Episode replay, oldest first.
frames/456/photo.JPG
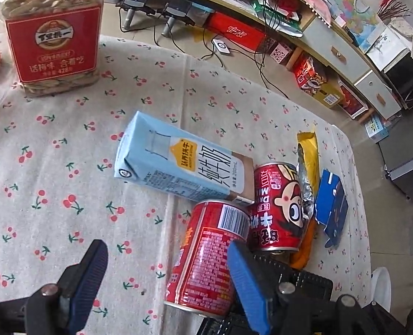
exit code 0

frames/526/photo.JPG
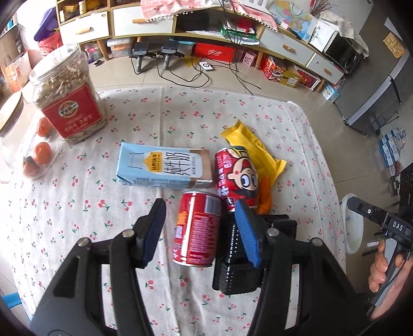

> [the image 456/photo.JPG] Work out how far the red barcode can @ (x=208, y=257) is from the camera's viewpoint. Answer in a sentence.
Its depth is about 149 mm.
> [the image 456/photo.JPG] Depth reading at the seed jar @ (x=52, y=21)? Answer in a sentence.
It's 116 mm away.
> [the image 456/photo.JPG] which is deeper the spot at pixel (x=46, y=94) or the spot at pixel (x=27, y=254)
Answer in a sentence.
That would be the spot at pixel (x=46, y=94).
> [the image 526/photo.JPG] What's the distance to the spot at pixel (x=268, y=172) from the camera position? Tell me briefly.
Roughly 237 mm.
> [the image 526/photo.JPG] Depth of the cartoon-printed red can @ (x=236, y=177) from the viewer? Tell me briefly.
191 mm.
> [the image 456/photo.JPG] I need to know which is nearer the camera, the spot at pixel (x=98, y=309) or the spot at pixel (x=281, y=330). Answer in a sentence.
The spot at pixel (x=281, y=330) is closer.
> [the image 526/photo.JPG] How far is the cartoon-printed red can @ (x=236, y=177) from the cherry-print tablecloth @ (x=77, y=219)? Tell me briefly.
About 227 mm, straight-line.
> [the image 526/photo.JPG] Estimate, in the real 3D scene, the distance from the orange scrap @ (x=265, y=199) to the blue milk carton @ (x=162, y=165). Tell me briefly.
About 147 mm, straight-line.
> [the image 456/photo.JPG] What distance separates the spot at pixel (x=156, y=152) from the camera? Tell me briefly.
Approximately 158 mm.
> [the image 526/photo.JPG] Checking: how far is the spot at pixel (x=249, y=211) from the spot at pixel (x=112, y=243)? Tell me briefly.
About 84 mm.
